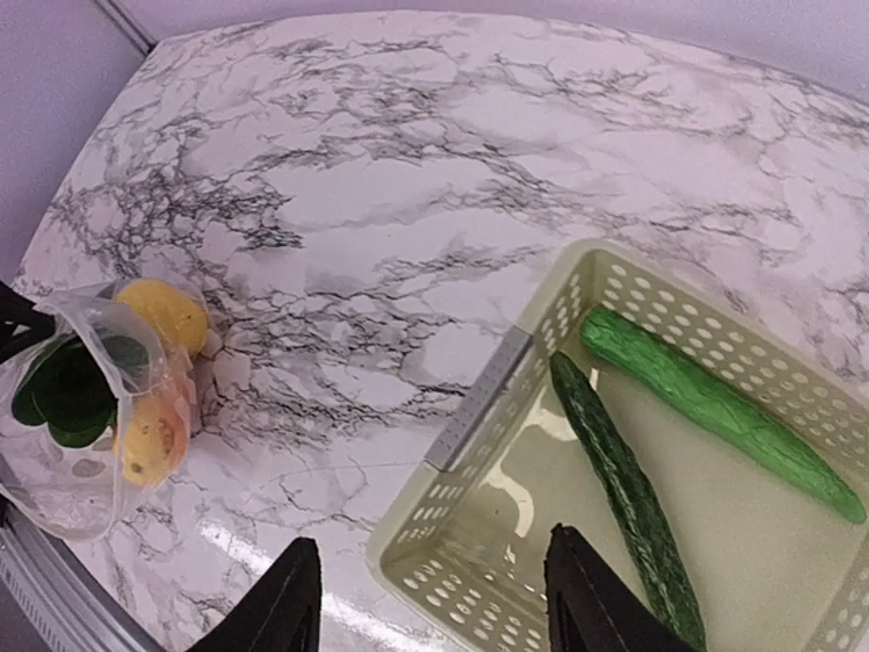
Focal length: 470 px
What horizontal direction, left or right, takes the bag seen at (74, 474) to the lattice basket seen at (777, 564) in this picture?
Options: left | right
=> right
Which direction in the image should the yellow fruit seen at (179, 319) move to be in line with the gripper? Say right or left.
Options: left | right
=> right
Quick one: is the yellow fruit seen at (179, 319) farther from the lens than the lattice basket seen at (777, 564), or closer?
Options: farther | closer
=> farther
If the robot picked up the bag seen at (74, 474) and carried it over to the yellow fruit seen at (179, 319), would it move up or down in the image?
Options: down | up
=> up
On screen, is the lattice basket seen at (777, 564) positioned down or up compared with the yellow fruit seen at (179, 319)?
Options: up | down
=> down
